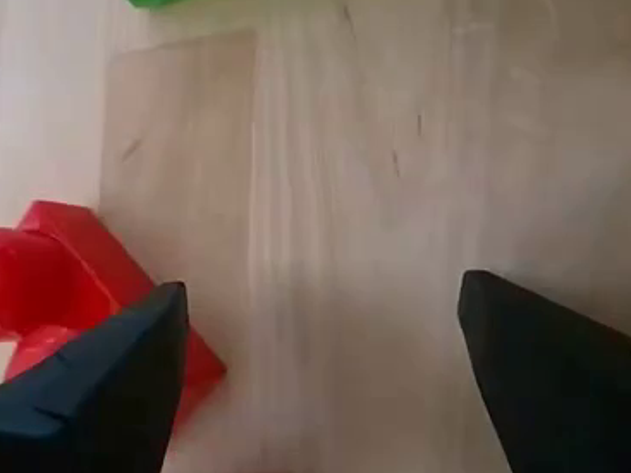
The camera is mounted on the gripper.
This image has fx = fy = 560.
From the lens, the red brick seen at (64, 288) is about 12.5cm away.
The depth of the point at (453, 28) is 11.7cm.
The camera sees the point at (272, 147) at a depth of 13.0cm.
Comparing the point at (4, 305) and the point at (24, 140), the more distant object is the point at (24, 140).
The point at (243, 176) has a depth from the camera of 13.3cm.
In terms of distance to the camera, between the point at (535, 202) and the point at (162, 74) the larger belongs to the point at (162, 74).
The distance separating the red brick seen at (64, 288) and the point at (4, 305) is roughly 1.4cm.
